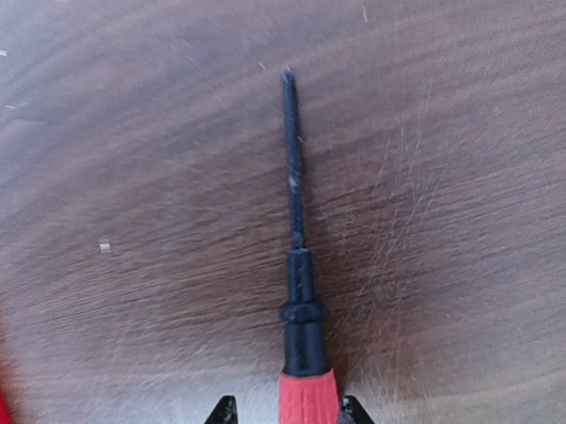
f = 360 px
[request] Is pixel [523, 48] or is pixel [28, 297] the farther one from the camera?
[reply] pixel [28, 297]
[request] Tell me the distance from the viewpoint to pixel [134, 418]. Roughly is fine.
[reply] 14 centimeters
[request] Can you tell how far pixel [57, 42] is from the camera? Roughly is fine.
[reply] 17 centimeters
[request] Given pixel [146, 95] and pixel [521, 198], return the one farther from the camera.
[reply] pixel [146, 95]
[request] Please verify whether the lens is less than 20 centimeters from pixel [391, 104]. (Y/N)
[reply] Y
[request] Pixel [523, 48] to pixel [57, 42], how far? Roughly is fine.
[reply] 24 centimeters
